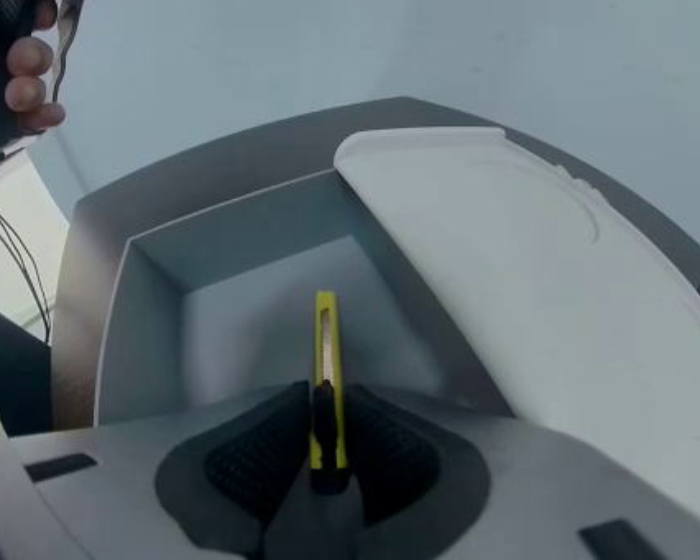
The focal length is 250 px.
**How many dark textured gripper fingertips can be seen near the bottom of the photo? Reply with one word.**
Two

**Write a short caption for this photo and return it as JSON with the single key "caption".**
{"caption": "A gripper holding a yellow utility knife over an open grey box"}

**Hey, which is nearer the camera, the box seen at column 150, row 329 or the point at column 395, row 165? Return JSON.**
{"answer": "box seen at column 150, row 329"}

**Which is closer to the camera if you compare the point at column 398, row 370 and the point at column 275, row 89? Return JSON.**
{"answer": "point at column 398, row 370"}

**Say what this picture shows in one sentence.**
A gripper with dark fingertips holds a yellow and black utility knife over a grey box partly covered by a white lid, with a person's fingers visible in the upper left corner.

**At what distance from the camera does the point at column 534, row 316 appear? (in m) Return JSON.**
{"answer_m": 0.075}

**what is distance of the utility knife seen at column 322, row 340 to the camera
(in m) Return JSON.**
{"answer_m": 0.126}

